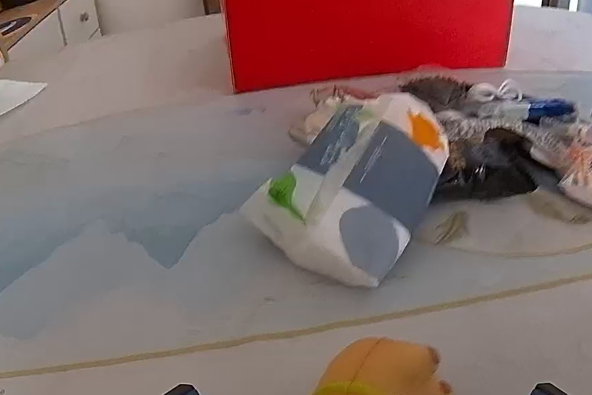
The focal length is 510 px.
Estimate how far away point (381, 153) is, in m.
0.255
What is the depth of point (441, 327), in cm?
24.4
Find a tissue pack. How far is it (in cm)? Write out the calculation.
Position in the image: (343, 212)
Edges: (313, 140), (412, 233)
Span in pixels = sqrt((412 - 313)**2 + (233 - 140)**2) = 136 px
Actual span ~ 6.9 cm
Depth = focal length * actual span / span in pixels = 510 * 6.9 / 136 = 25.9 cm
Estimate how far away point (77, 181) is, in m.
0.342
